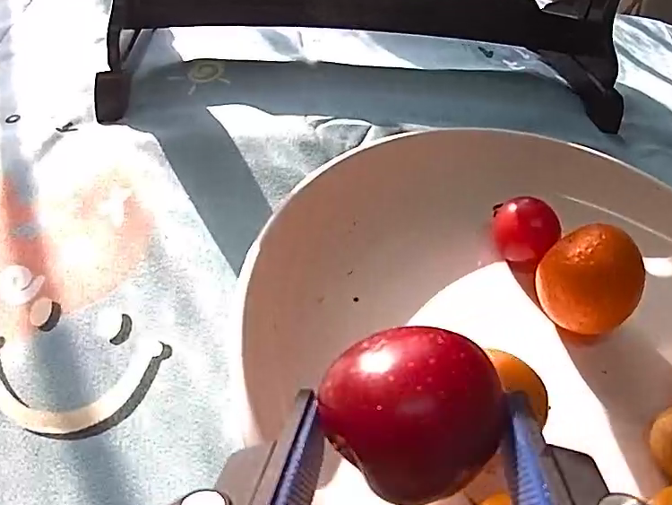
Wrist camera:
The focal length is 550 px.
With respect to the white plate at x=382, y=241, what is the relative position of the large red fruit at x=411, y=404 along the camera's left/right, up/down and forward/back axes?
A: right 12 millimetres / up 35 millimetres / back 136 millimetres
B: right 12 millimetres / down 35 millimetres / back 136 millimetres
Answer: B
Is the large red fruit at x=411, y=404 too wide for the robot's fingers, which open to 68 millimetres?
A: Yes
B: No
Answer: B
